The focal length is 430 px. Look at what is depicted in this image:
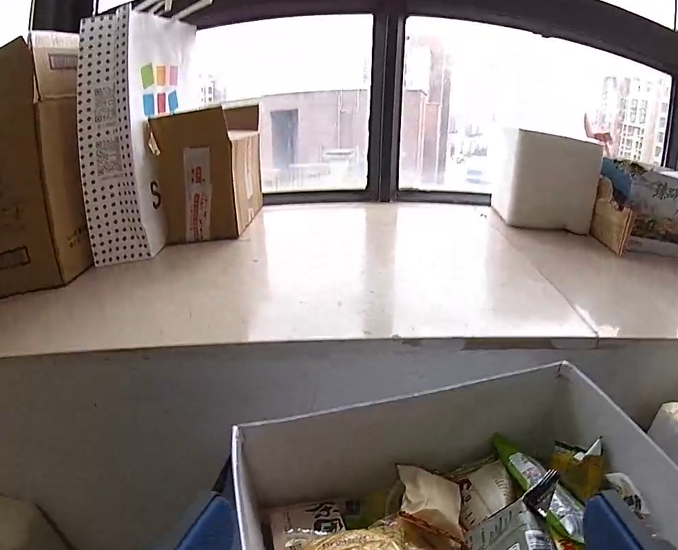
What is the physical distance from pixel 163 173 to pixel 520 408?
60.0cm

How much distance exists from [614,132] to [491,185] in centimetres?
34.1

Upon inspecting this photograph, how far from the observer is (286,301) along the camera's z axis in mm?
441

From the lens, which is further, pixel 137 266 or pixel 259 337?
pixel 137 266

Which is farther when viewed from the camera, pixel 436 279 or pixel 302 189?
pixel 302 189

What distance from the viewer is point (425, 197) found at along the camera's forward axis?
878mm

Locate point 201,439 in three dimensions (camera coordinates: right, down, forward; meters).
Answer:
(-0.149, 0.163, 0.407)

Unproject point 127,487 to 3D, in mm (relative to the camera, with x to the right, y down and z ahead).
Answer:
(-281, 245, 443)

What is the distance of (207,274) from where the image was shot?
0.53 meters

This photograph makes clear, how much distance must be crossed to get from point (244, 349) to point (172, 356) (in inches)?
2.87

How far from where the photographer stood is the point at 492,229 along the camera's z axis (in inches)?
27.23

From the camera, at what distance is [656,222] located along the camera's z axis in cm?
59.9

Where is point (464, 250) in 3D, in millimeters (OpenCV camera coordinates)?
(174, -38, 582)

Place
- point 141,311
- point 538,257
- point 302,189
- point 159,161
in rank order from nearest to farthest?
point 141,311 → point 538,257 → point 159,161 → point 302,189

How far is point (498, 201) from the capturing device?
0.76 metres

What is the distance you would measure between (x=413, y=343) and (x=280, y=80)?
68.5 cm

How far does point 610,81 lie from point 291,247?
31.70 inches

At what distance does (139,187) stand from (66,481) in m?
0.42

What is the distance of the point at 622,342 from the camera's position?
35.5 cm

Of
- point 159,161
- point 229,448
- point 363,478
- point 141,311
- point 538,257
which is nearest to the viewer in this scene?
point 363,478

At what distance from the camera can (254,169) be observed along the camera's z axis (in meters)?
0.78

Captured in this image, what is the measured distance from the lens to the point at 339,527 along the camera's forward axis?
0.898 feet

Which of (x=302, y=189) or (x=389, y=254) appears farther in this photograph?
(x=302, y=189)
